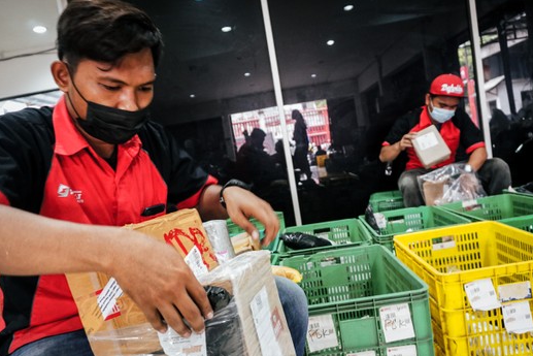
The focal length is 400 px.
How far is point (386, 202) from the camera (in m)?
3.258
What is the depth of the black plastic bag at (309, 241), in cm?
220.9
